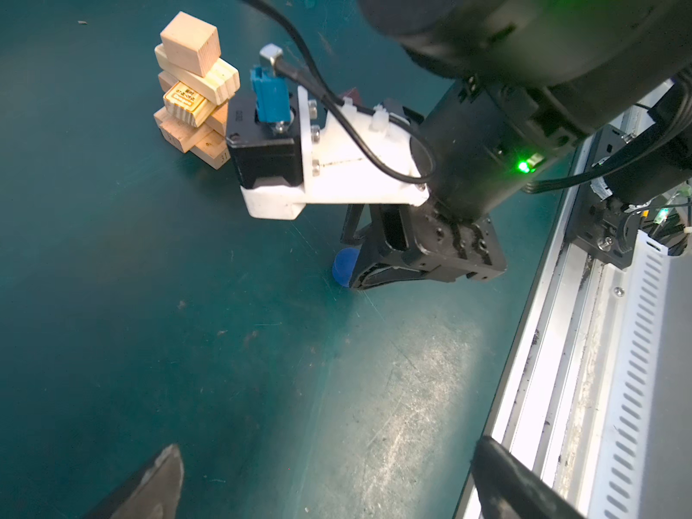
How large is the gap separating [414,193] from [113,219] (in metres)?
0.25

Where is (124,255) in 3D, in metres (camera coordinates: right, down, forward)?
(-0.184, -0.003, 0.229)

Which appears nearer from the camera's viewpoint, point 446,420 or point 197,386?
point 197,386

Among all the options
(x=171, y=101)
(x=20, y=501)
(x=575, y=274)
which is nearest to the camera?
(x=20, y=501)

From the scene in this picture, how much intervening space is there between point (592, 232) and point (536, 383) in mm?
183

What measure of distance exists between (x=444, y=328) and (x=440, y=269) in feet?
0.43

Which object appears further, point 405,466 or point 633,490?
point 633,490

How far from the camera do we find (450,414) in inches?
9.36

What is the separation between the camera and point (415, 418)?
23.0cm

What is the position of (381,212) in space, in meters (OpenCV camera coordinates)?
(0.018, -0.023, 0.163)

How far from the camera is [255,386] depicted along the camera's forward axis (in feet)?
0.70

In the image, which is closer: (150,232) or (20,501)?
(20,501)

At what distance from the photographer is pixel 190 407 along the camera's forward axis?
19.6 cm

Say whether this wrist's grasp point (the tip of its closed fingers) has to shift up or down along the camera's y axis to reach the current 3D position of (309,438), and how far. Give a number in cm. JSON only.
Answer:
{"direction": "down", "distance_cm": 6.6}

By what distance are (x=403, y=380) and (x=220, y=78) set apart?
269mm

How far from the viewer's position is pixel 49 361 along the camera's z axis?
0.614 feet

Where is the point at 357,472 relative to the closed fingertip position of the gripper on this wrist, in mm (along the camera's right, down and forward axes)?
(15, 88, 116)

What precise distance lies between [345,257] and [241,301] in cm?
9.4

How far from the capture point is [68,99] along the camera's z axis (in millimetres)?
278

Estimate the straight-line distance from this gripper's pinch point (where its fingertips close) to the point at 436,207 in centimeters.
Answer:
11.7

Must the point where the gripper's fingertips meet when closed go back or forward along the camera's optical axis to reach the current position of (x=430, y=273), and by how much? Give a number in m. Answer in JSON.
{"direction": "forward", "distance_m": 0.067}

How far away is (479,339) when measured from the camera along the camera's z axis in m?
0.27

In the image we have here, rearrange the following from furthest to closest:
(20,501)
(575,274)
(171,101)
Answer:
(575,274)
(171,101)
(20,501)

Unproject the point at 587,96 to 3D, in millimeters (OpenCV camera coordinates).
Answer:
(79, -49, 107)

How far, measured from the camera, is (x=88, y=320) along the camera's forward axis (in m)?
0.20

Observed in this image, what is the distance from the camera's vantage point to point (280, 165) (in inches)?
5.13

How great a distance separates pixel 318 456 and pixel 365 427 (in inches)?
1.63
